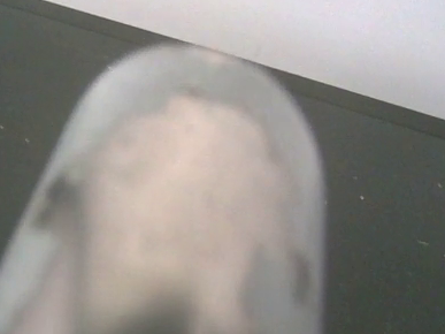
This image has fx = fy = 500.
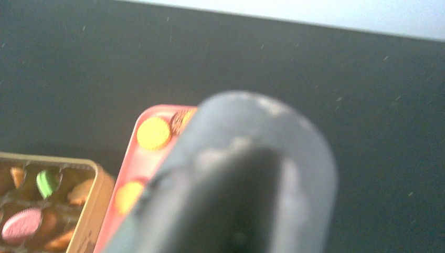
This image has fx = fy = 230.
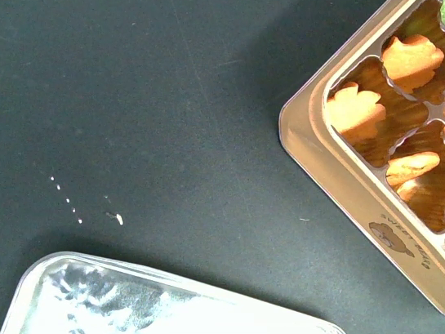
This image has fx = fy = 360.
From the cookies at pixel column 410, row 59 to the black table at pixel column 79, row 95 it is 173 millimetres.
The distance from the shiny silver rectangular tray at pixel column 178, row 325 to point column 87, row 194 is 86 millimetres.
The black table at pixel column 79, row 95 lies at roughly 189 millimetres from the camera.
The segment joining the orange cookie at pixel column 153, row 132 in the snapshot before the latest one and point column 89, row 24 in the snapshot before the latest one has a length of 325 millimetres.
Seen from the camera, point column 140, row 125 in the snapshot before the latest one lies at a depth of 320 millimetres.
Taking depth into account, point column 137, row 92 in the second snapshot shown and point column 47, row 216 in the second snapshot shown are 207 millimetres apart.
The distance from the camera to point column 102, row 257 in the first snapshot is 383 millimetres.
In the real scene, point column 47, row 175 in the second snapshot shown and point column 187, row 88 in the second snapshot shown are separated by 218 millimetres, point to point.
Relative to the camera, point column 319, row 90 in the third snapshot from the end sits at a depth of 412 millimetres.
